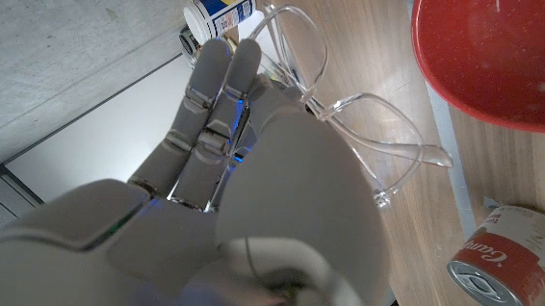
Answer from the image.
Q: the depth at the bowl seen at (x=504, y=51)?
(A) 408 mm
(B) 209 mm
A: B
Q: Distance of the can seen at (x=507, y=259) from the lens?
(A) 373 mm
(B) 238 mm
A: B
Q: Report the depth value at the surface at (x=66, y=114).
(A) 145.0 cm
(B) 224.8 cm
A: A
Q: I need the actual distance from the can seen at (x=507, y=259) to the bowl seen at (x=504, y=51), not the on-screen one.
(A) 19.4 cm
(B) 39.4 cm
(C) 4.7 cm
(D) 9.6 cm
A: A
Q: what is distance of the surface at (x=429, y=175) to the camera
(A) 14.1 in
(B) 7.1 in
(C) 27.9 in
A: A
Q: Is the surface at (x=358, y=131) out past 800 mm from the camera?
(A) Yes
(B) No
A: B
